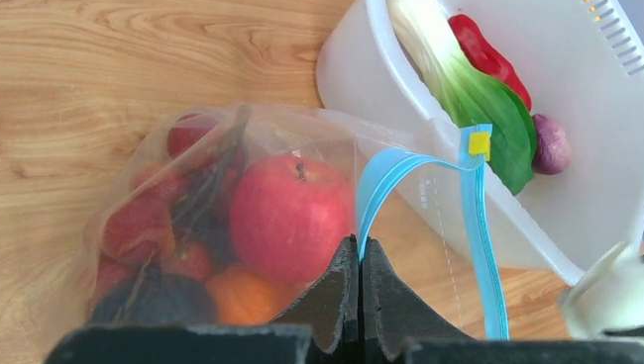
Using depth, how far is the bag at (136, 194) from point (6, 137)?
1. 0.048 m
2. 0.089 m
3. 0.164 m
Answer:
2
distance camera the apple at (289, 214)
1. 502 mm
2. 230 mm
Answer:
2
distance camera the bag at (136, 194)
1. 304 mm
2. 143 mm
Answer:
1
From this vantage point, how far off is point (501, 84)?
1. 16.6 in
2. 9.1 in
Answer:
1
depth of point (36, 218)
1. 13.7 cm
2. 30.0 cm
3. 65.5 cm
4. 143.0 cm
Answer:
2
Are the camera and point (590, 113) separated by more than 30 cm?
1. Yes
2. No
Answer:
1
